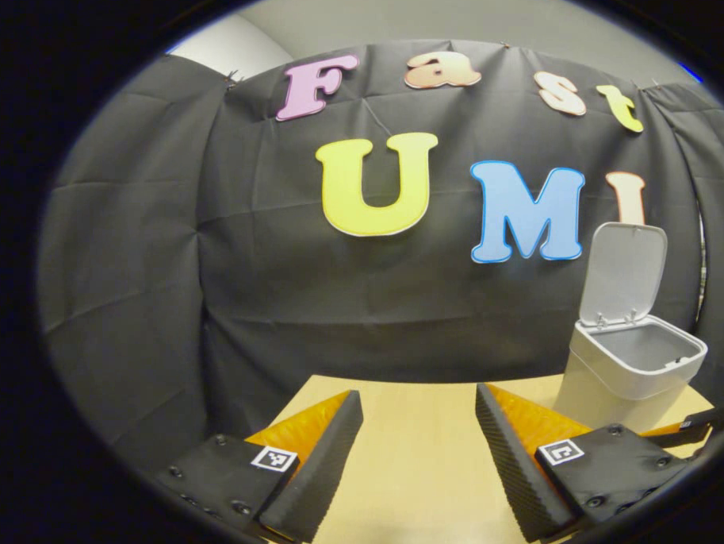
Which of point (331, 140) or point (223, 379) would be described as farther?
point (223, 379)

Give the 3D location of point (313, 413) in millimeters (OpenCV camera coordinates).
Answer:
(-28, 80, 108)

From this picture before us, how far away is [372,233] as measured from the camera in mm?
687

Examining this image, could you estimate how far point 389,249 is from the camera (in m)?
0.690

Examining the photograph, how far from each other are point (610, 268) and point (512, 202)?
374mm

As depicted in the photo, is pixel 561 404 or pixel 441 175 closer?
pixel 561 404

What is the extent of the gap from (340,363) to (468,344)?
0.407 m

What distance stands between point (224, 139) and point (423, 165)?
0.786 metres

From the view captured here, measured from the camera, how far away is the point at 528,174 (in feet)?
1.833

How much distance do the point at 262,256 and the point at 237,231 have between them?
0.147 metres

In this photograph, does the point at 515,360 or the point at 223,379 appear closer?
the point at 515,360

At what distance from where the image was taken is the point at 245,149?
754mm

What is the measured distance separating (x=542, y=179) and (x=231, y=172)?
102.4 cm

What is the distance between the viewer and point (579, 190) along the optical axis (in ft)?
1.697

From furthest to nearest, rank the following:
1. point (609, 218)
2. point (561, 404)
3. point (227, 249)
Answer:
point (227, 249) > point (609, 218) > point (561, 404)

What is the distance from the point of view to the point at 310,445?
80 mm

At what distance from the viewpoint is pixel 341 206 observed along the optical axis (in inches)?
27.39

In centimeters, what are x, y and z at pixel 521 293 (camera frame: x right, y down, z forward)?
(45.2, 6.8, 61.8)

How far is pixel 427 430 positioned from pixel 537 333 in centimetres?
47.4

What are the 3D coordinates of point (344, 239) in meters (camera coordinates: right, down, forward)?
(-0.052, -0.105, 0.717)

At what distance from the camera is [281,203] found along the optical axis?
74.5 centimetres

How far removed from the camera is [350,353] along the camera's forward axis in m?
0.755

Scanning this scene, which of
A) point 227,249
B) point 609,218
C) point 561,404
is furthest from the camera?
point 227,249
